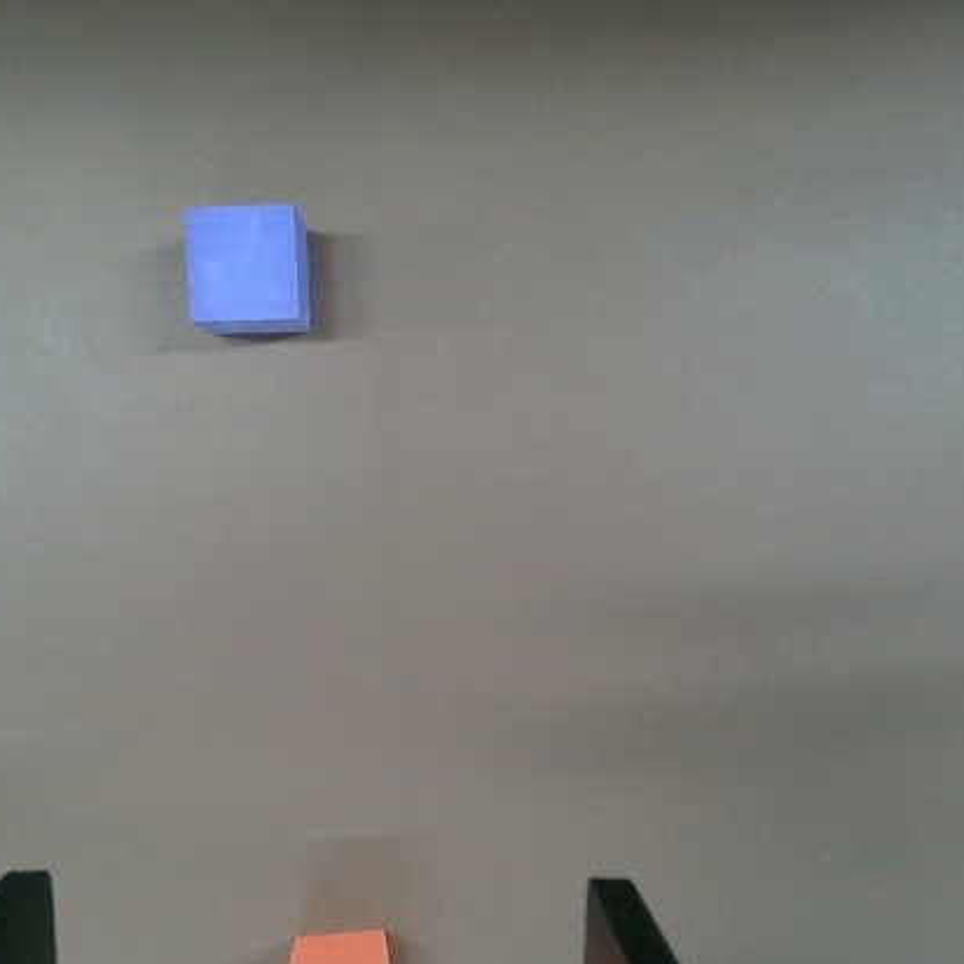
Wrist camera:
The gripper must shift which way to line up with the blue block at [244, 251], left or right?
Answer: The answer is left.
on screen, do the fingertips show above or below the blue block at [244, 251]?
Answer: In the image, the fingertips are below the blue block at [244, 251].
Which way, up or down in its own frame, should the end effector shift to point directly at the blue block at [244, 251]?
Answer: It's up in the gripper's frame.
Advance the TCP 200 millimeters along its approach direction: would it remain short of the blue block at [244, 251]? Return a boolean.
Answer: true
